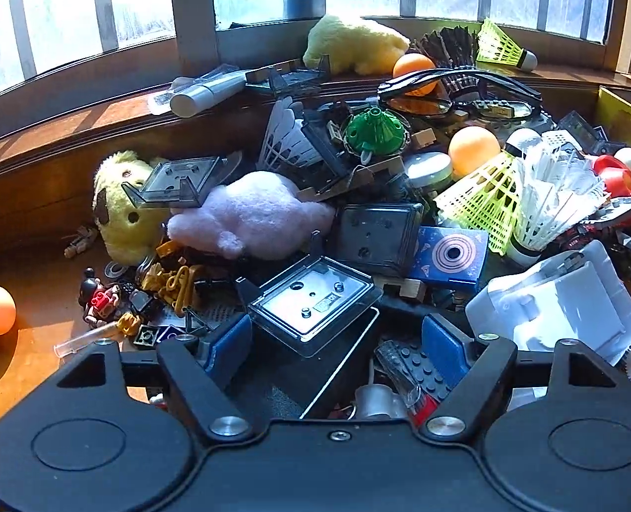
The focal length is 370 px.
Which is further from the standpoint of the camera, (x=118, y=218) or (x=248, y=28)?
(x=248, y=28)

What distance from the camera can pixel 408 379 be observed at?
178mm

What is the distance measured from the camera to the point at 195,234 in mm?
222

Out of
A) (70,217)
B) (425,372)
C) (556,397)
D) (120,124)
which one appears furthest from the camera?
(70,217)

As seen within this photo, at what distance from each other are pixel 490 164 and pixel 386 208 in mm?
77

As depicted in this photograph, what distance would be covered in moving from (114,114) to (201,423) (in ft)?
1.068

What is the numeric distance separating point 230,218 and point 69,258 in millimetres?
191

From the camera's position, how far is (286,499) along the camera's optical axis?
0.045 m

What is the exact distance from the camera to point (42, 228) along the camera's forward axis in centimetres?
29.6

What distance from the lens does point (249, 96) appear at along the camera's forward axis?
0.287 meters

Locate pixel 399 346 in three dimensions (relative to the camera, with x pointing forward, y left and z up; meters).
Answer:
(0.195, -0.045, -0.050)

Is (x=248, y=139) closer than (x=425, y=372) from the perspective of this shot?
No

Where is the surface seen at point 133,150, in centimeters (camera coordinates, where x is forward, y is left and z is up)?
(28.1, 15.8, 8.7)

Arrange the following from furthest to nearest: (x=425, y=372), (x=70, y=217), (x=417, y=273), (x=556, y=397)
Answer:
1. (x=70, y=217)
2. (x=417, y=273)
3. (x=425, y=372)
4. (x=556, y=397)

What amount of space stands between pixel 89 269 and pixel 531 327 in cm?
29.5

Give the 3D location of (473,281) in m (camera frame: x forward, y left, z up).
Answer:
(0.192, -0.087, -0.015)

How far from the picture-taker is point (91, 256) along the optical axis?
29.0 centimetres

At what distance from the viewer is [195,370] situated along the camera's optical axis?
8.3 centimetres

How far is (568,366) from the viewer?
0.237 feet

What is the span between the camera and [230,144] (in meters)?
0.304

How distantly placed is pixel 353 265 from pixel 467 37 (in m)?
0.246

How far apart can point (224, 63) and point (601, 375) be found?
40.4 centimetres

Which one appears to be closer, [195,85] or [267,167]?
[195,85]
